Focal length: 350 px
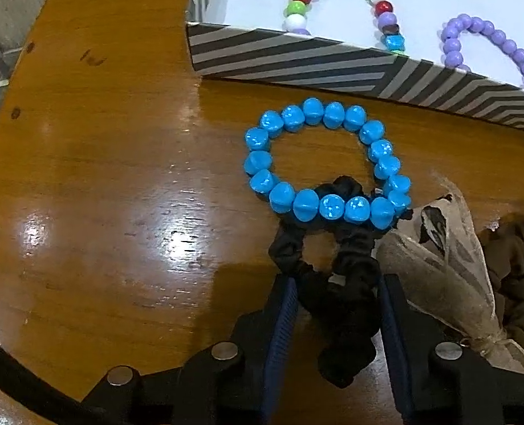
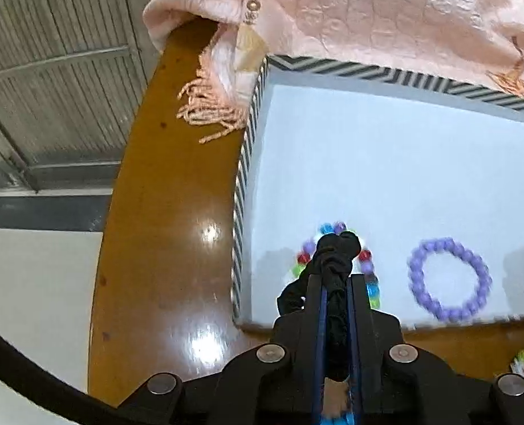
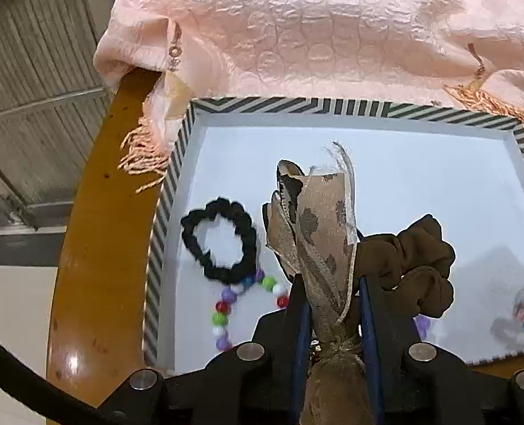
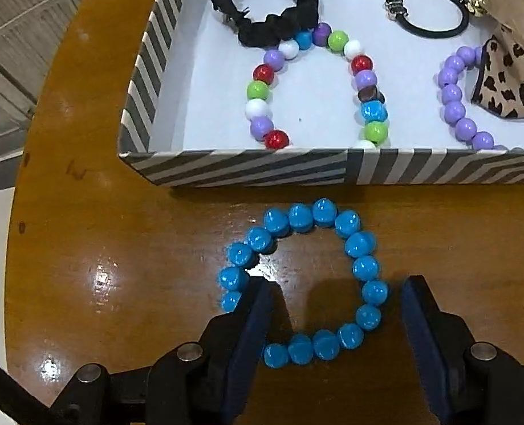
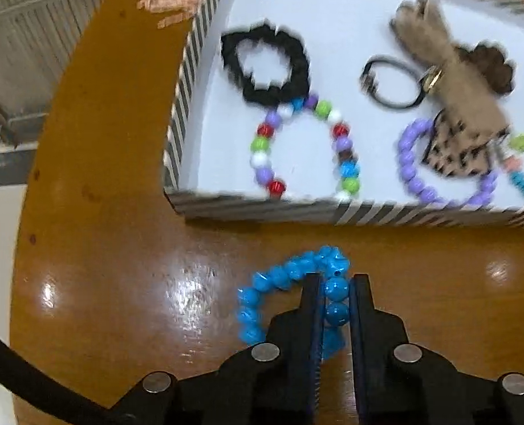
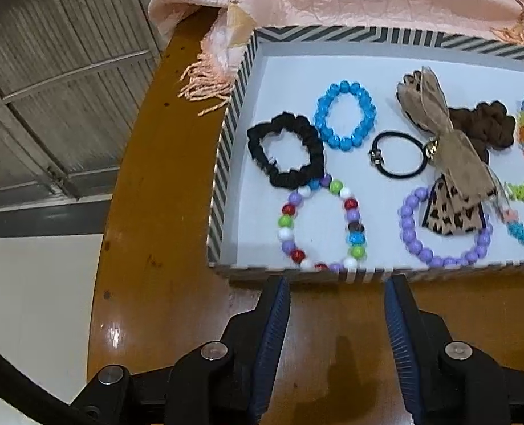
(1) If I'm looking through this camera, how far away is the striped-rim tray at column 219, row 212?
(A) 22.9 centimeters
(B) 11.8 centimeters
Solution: A
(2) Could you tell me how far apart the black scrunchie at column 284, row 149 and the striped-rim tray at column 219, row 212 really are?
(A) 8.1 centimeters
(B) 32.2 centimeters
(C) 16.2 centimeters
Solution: A
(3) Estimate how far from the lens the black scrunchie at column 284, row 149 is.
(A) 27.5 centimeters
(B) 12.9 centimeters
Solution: A
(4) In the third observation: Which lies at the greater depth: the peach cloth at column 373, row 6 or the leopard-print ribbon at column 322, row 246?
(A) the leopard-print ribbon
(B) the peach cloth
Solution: B
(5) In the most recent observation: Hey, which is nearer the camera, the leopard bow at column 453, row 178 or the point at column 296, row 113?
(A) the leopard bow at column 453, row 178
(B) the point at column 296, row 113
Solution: A
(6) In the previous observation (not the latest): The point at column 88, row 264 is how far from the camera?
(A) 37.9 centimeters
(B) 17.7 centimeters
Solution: B
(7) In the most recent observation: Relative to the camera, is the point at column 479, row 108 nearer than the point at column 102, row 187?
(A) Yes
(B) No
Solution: A
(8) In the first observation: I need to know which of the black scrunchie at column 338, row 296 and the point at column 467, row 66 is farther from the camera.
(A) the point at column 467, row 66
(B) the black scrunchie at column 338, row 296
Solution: A
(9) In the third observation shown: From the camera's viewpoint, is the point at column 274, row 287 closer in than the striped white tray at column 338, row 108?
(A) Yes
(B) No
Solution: A
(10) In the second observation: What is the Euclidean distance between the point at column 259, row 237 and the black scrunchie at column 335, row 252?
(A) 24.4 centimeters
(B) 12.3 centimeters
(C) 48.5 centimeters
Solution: B
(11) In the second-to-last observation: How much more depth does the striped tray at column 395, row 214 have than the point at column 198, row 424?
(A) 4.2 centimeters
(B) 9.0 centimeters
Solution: B
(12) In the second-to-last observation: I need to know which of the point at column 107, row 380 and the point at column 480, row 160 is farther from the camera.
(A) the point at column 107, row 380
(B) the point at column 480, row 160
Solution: B
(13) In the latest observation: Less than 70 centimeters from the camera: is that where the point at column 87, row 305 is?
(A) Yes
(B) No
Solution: B
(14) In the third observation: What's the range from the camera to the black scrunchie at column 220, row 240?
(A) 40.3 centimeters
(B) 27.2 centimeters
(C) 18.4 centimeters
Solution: B
